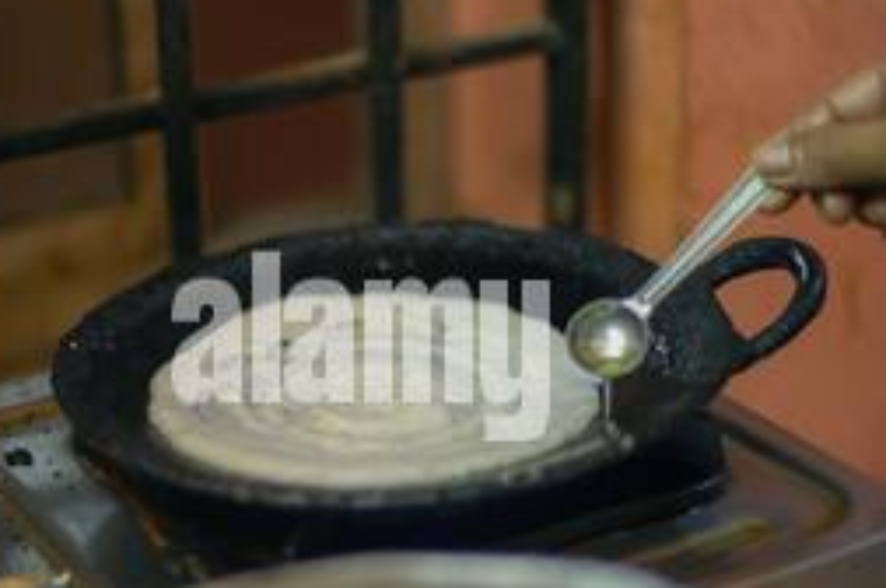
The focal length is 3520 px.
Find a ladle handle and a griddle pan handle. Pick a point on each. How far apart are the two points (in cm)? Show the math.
Ladle handle: at (705, 239), depth ≈ 143.1 cm
Griddle pan handle: at (796, 302), depth ≈ 142.5 cm
Gap across the image ≈ 4.4 cm
Depth gap = 143.1 - 142.5 = 0.6 cm
Straight-line distance = √(gap across the image² + depth gap²) = √(4.4² + 0.6²) = 4.4 cm
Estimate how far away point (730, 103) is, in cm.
182.6
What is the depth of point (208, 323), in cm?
151.2
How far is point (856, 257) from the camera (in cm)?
178.1
